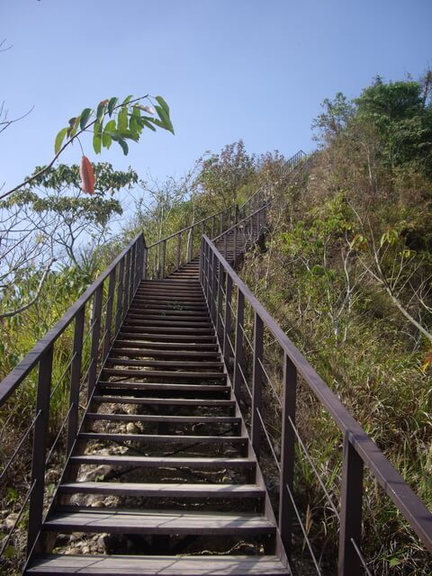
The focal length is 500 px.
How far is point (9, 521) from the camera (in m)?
3.016
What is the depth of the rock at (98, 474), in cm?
348.4
